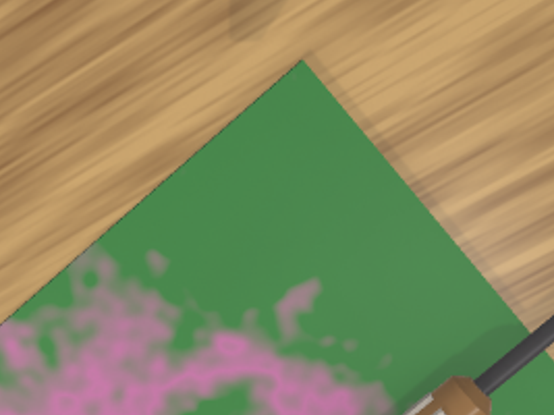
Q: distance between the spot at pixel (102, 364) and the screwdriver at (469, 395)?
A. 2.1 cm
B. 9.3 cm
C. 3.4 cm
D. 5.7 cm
B

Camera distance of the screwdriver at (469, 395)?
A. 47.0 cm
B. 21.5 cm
B

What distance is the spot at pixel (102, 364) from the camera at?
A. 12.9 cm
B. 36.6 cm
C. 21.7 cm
C

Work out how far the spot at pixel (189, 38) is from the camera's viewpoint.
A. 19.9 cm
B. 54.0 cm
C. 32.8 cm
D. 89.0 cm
A

